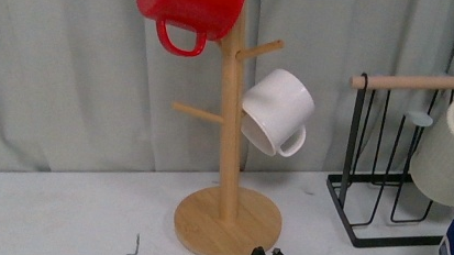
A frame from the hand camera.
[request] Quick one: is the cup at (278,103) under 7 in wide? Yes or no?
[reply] Yes.
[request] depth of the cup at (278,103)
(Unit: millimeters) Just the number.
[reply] 453
